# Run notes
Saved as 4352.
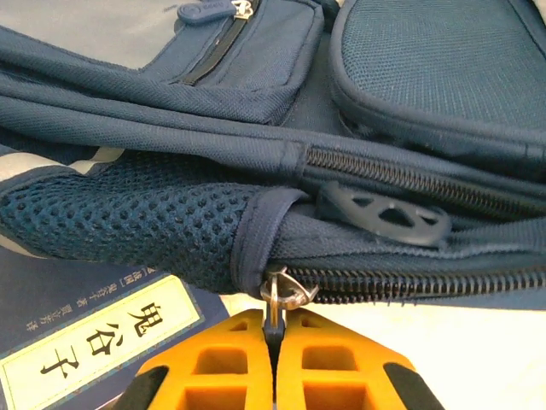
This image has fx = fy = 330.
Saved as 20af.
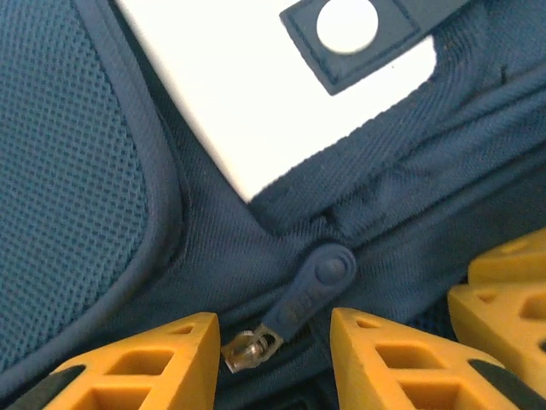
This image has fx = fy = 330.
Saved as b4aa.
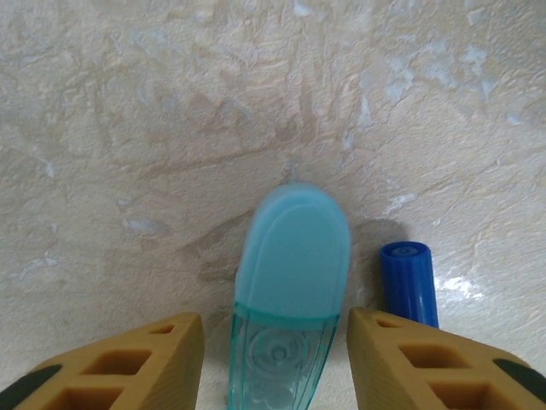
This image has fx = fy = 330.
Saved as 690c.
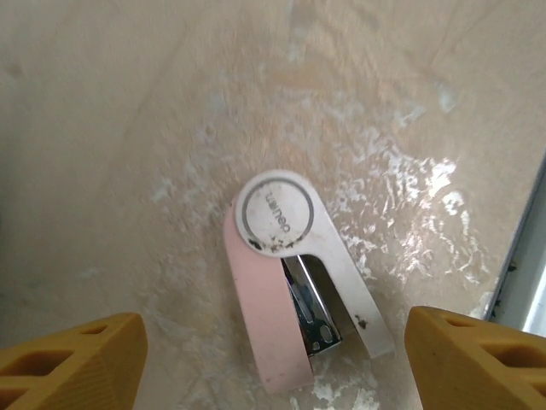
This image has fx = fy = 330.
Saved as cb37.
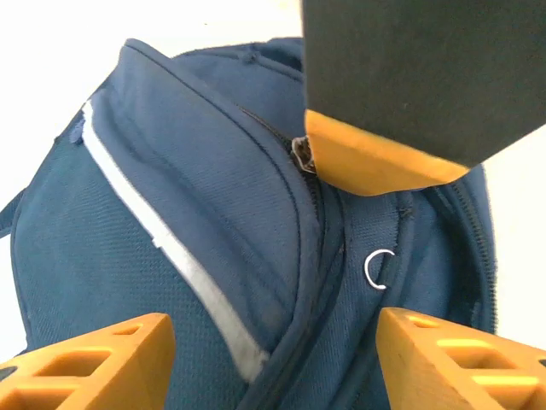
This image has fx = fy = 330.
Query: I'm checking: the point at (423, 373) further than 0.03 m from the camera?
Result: yes
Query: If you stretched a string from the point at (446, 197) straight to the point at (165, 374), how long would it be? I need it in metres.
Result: roughly 0.112 m
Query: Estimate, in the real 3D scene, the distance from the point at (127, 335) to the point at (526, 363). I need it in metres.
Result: roughly 0.083 m
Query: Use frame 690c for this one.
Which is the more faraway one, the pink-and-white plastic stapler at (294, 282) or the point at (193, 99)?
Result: the point at (193, 99)
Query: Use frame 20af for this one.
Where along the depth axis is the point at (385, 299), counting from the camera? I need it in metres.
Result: roughly 0.096 m
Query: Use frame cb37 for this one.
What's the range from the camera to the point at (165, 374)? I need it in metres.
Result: roughly 0.089 m
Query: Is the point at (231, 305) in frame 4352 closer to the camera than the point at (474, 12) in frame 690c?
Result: no
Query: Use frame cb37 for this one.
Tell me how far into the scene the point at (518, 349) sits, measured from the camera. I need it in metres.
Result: roughly 0.066 m
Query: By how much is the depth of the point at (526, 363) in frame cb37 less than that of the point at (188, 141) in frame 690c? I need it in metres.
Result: 0.068 m
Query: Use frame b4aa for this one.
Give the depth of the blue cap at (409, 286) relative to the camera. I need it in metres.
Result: roughly 0.089 m
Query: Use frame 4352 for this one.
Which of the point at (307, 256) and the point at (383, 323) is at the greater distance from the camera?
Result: the point at (383, 323)
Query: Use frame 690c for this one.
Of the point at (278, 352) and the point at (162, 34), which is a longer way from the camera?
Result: the point at (162, 34)
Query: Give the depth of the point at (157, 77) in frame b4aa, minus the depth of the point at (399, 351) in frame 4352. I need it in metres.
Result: -0.148 m
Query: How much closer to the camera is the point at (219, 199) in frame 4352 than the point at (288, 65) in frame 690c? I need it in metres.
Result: 0.038 m
